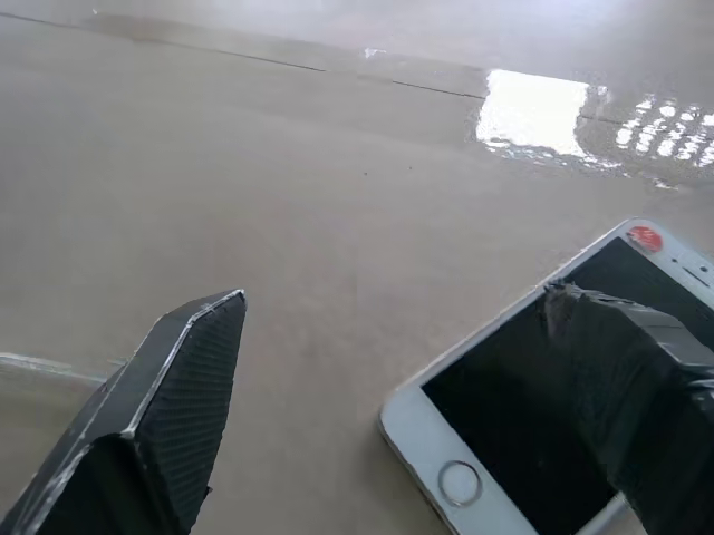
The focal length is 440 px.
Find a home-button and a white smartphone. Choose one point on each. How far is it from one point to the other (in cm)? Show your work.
Home-button: pixel (460, 482), depth ≈ 11.3 cm
White smartphone: pixel (474, 426), depth ≈ 11.9 cm
Offset across the image ≈ 1.4 cm
Depth offset = 11.9 - 11.3 = 0.6 cm
Total distance = √(offset across the image² + depth offset²) = √(1.4² + 0.6²) = 1.5 cm
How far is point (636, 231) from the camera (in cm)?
15.0
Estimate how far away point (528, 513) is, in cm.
10.8
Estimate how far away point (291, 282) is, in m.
0.155
